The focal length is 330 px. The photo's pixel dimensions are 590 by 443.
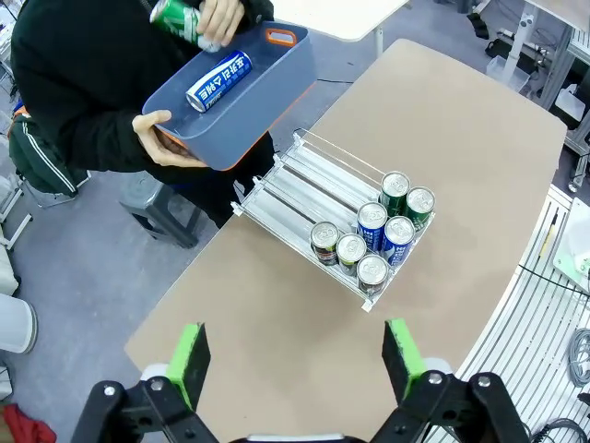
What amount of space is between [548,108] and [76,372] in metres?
3.232

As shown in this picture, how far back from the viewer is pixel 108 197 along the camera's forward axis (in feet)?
6.620

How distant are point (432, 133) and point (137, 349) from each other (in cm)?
88.0

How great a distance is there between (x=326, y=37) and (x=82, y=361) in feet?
9.200

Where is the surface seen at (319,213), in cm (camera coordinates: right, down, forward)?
(5.1, -2.3, 72.2)

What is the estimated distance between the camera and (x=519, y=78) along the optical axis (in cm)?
179.2

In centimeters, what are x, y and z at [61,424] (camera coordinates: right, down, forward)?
(-147.4, 125.4, 142.0)

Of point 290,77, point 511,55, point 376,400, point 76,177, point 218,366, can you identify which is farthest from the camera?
point 76,177

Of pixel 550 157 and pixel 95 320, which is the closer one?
pixel 550 157

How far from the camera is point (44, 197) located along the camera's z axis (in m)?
2.112

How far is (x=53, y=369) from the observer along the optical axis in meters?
1.571

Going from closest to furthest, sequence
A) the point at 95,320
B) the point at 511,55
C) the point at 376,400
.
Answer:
the point at 376,400, the point at 511,55, the point at 95,320

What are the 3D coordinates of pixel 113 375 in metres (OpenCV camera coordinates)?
(-1.020, 0.844, 1.524)

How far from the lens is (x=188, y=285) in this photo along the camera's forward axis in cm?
71.6

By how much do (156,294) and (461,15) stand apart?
10.339ft

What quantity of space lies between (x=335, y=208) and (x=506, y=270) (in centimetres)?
40.5

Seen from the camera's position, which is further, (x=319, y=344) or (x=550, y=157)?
(x=550, y=157)

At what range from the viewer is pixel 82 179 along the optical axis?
2.017 meters

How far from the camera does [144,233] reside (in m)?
1.857

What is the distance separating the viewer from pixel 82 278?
1799 millimetres

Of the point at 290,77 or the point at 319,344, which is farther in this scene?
the point at 319,344

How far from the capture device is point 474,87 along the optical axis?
79.3cm

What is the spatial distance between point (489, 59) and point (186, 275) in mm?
2497
